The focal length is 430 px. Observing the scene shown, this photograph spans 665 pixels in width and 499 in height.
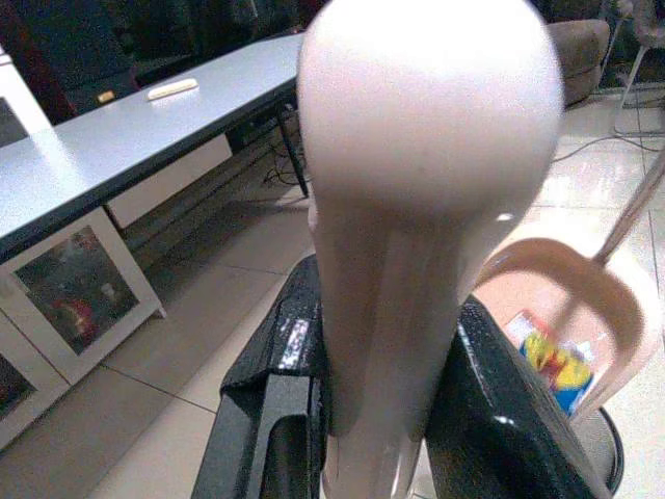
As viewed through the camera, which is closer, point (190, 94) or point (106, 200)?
point (106, 200)

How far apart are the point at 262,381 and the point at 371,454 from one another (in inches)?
1.28

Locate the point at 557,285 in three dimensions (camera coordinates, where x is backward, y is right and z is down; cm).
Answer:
(-59.0, 31.1, 5.1)

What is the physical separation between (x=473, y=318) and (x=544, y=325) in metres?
0.580

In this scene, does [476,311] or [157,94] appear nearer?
[476,311]

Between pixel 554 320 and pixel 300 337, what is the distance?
0.598 meters

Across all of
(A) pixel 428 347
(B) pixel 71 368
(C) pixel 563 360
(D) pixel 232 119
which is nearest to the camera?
(A) pixel 428 347

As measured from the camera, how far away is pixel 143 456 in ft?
2.988

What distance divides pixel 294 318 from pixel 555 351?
573 mm

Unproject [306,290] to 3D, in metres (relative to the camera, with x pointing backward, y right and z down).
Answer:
(-0.072, -0.005, 0.007)

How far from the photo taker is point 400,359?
0.200 feet

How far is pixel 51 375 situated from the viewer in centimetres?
111.6

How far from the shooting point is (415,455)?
0.277 ft

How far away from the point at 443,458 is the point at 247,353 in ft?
0.116

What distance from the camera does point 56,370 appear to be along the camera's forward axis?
112.5 cm

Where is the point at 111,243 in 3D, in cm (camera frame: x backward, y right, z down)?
(-120.5, -63.8, -1.4)

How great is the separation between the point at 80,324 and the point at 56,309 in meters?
0.078

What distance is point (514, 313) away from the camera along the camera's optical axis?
607mm

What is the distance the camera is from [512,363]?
0.062m

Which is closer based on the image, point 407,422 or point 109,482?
point 407,422

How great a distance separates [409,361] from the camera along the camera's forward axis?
0.062m

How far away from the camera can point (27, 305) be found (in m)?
1.064

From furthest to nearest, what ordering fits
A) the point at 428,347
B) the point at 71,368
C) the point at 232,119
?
1. the point at 71,368
2. the point at 232,119
3. the point at 428,347
